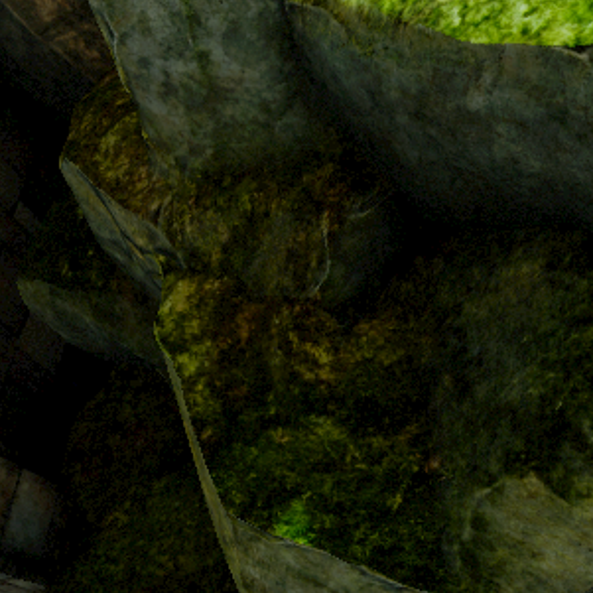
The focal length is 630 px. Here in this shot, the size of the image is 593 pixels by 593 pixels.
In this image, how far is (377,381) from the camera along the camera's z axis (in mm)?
2693

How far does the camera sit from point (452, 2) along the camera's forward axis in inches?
73.0

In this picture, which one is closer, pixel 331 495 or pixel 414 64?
pixel 414 64

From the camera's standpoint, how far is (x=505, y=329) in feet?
7.20

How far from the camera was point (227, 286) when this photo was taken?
2943 millimetres

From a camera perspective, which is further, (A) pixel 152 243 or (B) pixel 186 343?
(A) pixel 152 243

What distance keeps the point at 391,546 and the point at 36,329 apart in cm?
519

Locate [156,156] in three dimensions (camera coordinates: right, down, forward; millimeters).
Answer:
(-685, -688, 3082)

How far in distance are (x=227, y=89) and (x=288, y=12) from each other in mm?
416

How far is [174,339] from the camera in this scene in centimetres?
289

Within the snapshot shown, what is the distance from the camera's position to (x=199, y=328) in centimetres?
289

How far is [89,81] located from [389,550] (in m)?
3.65

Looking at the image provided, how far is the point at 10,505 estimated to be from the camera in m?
4.19

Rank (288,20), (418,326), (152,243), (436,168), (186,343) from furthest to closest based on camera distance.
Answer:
(152,243)
(186,343)
(418,326)
(288,20)
(436,168)

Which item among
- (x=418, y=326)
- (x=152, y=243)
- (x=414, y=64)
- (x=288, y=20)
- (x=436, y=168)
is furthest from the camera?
(x=152, y=243)

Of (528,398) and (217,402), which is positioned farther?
(217,402)

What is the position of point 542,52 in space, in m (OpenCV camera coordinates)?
(0.65, -0.65, 1.65)

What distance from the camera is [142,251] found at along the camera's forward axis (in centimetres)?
344

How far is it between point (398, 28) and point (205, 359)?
161 centimetres

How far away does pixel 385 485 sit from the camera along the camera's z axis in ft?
8.17

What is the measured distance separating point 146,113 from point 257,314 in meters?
1.08

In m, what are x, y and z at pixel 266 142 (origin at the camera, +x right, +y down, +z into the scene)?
(-0.13, -0.68, 2.78)

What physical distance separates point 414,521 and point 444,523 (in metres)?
0.11
